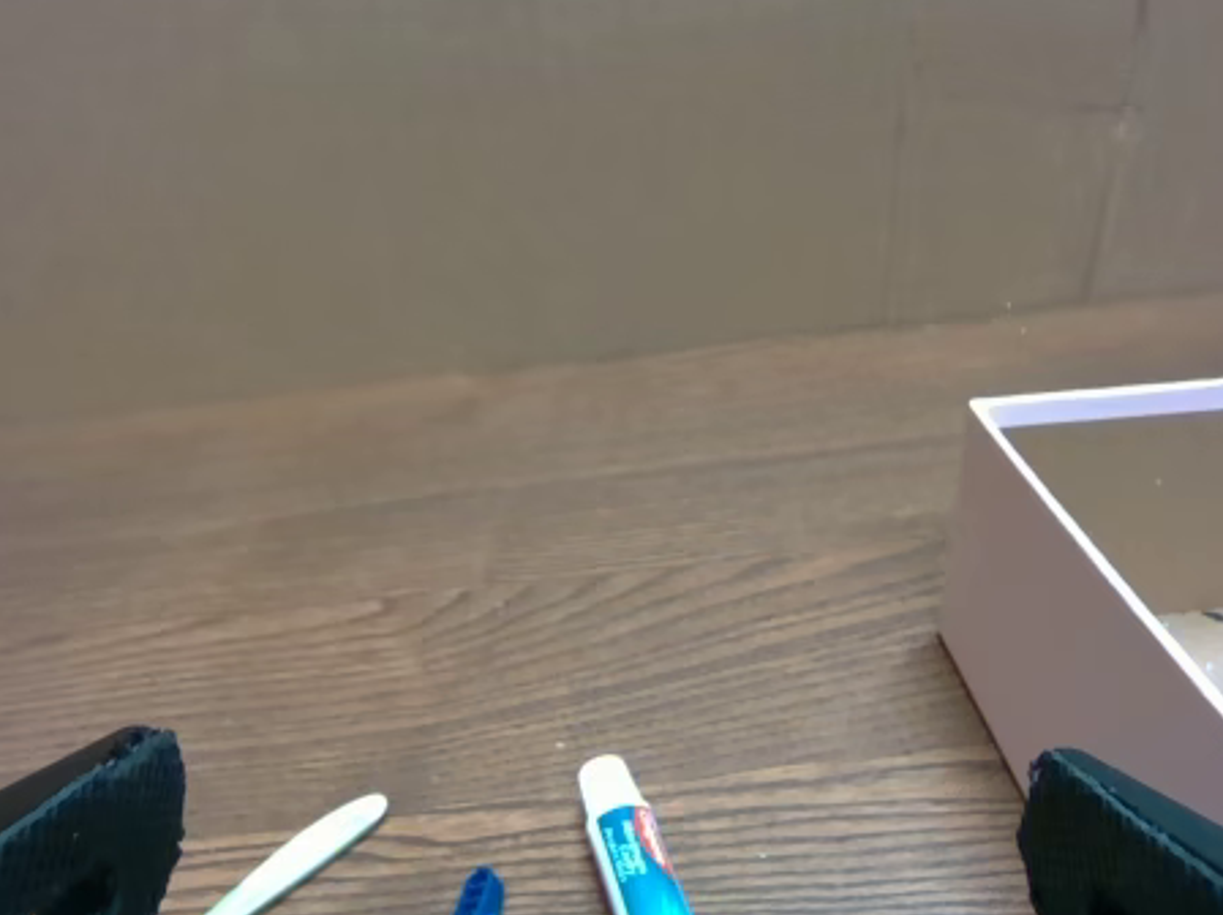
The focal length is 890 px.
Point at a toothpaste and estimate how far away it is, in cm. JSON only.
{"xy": [638, 861], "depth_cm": 25.0}
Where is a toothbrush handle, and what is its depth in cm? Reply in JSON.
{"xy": [284, 870], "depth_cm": 27.9}
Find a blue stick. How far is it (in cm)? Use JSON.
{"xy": [475, 913], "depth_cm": 25.3}
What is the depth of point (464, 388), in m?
0.59
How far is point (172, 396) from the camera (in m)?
0.60
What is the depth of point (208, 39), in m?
0.50
